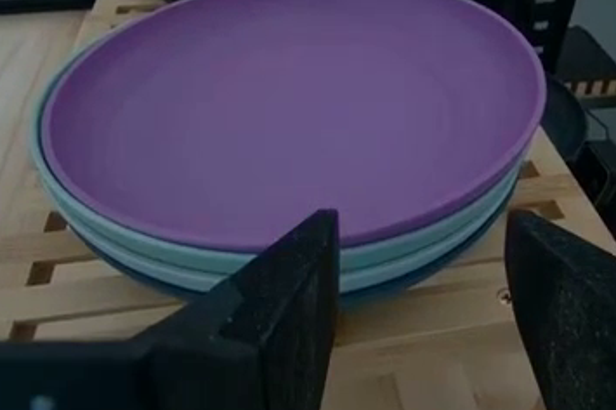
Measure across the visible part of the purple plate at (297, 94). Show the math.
Physical span ≈ 18.9 cm
Edges: (40, 127), (543, 99)
Span in the image = sqrt((543 - 40)^2 + (127 - 99)^2) = 504 px
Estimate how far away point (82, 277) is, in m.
0.224
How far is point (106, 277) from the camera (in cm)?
22.4
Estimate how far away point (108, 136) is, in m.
0.226
